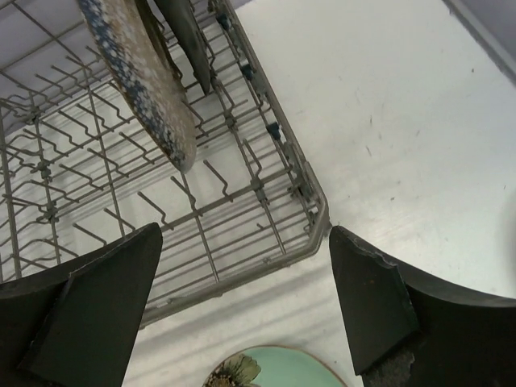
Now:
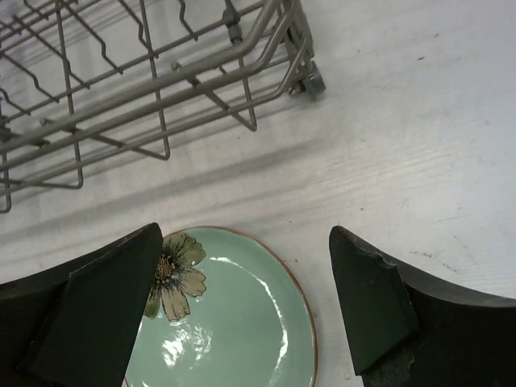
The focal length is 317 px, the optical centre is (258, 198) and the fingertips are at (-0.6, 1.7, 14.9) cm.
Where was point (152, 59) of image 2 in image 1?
[197, 217]
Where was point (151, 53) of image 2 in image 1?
[196, 212]
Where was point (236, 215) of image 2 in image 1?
[279, 331]
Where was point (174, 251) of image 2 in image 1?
[233, 371]
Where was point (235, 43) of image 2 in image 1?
[262, 202]
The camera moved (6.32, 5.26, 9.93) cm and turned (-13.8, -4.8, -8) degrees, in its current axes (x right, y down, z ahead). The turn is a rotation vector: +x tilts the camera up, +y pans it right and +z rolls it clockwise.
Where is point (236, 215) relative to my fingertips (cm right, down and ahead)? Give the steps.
Match in image 1: (279, 331)
Lens distortion: small
With the camera's turn undone = (279, 331) rotated by (13.8, 4.8, 8) degrees = (291, 252)
Parallax in x = 291 - 236 = 55 px
Pixels from centre = 291 - 258 = 33 px
Depth = (focal length * move right - pixels from centre * move ahead) / parallax = (317 * 6.32 - 33 * 9.93) / 55 = (2003.44 - 327.69) / 55 = 1675.75 / 55 = 30.5 cm
Right of the camera = (x - centre x) * depth / focal length = (236 - 258) * 30.5 / 317 = -2.1 cm
Down from the camera = (y - centre y) * depth / focal length = (215 - 198) * 30.5 / 317 = 1.6 cm
Offset = (right, down, depth) - fingertips = (-2.1, 1.6, 30.5) - (-0.6, 1.7, 14.9) = (-1.5, -0.1, 15.6) cm
Would closing now pinch that exact spot? no
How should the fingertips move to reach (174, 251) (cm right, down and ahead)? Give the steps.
Match in image 1: (233, 371)
Lens distortion: small
With the camera's turn undone = (233, 371) rotated by (13.8, 4.8, 8) degrees = (244, 279)
Parallax in x = 244 - 174 = 70 px
Pixels from centre = 244 - 258 = -14 px
Depth = (focal length * move right - pixels from centre * move ahead) / parallax = (317 * 6.32 - (-14) * 9.93) / 70 = (2003.44 - (-139.02)) / 70 = 2142.46 / 70 = 30.6 cm
Right of the camera = (x - centre x) * depth / focal length = (174 - 258) * 30.6 / 317 = -8.1 cm
Down from the camera = (y - centre y) * depth / focal length = (251 - 198) * 30.6 / 317 = 5.1 cm
Offset = (right, down, depth) - fingertips = (-8.1, 5.1, 30.6) - (-0.6, 1.7, 14.9) = (-7.5, 3.4, 15.7) cm
Would closing now pinch that exact spot? no
